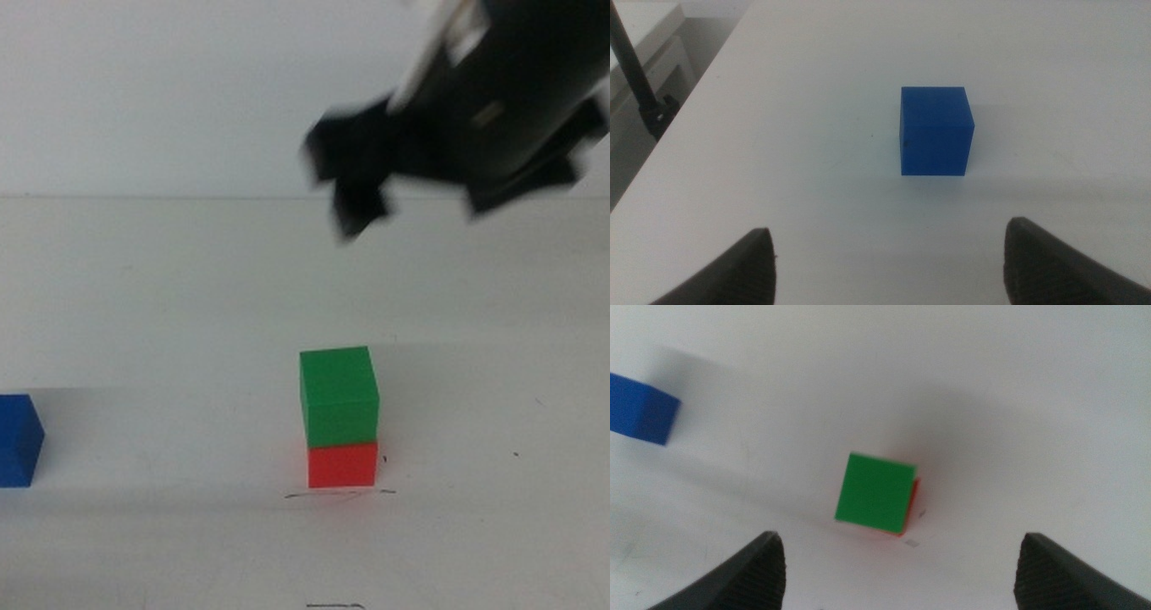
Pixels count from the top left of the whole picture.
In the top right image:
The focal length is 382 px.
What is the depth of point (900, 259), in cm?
23.8
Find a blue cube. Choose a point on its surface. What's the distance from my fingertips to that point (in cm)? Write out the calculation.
Where the fingertips would meet: at (896, 246), depth ≈ 11.9 cm
Blue cube: at (935, 131), depth ≈ 25.9 cm
Ahead = object depth - fingertip depth = 25.9 - 11.9 = 14.0 cm
Right of the fingertips ≈ 3.1 cm
Down from the fingertips ≈ -4.4 cm
Straight-line distance = √(ahead² + right² + down²) = √(14.0² + 3.1² + (-4.4)²) = 15.0 cm
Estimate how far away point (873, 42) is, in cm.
45.5
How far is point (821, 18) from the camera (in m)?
0.512
